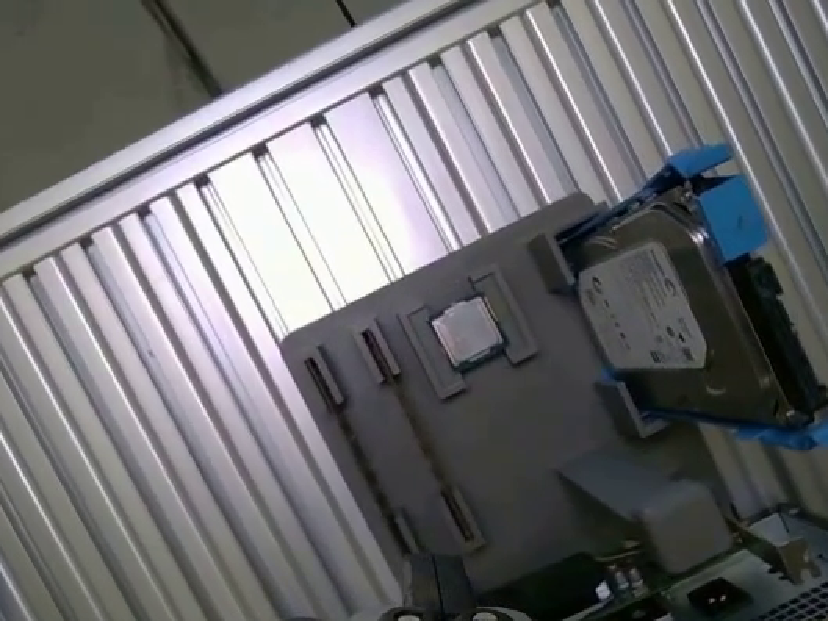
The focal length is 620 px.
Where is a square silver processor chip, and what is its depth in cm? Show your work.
Pixel: (467, 329)
Endpoints: (454, 304), (481, 358)
Size in pixels = √((481 − 454)² + (358 − 304)²) = 60 px
Actual size ≈ 3.5 cm
Distance from the camera = focal length × actual size ÷ size in pixels = 620 × 3.5 ÷ 60 = 36.2 cm
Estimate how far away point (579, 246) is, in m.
0.324
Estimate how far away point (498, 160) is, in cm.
37.0
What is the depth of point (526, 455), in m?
0.371
